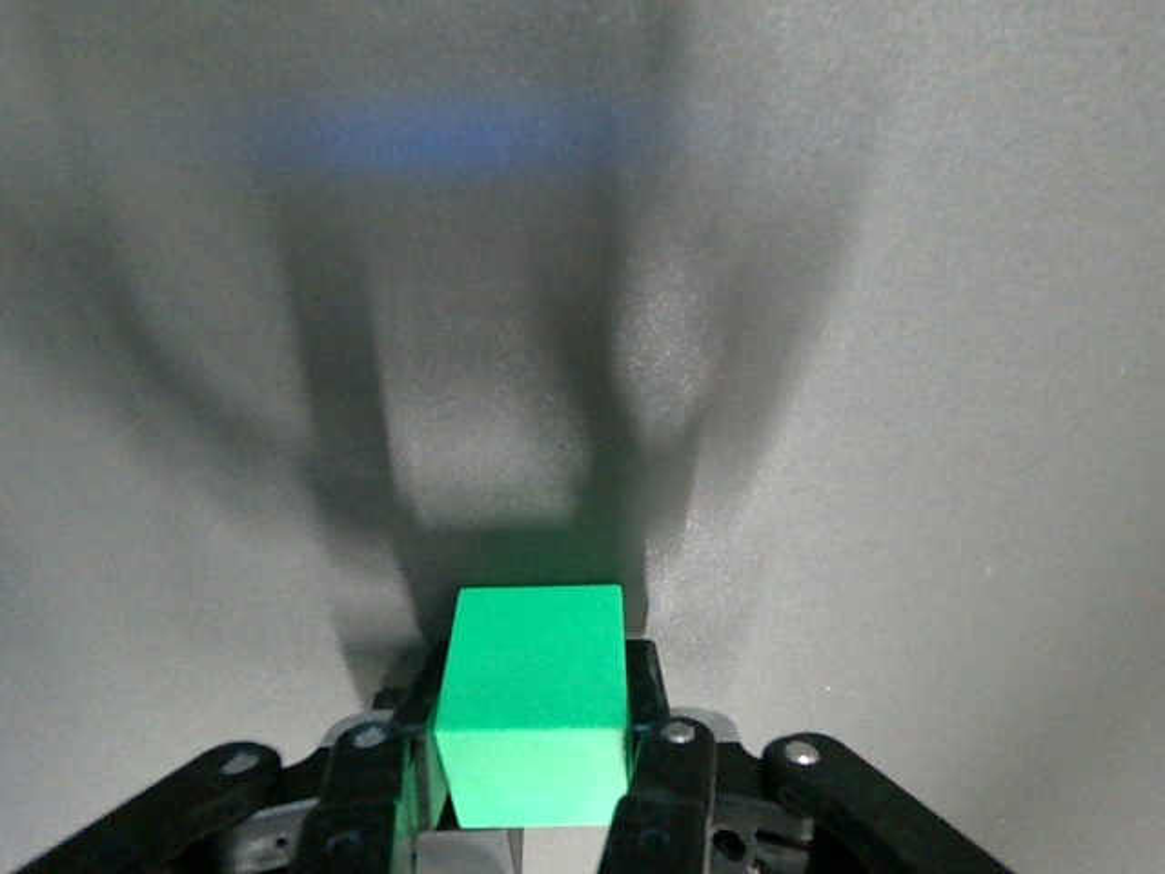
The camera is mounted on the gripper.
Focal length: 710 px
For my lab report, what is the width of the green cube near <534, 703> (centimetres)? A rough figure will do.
Best guess: 4 cm.

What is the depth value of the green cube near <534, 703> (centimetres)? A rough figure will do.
I'd estimate 13 cm.

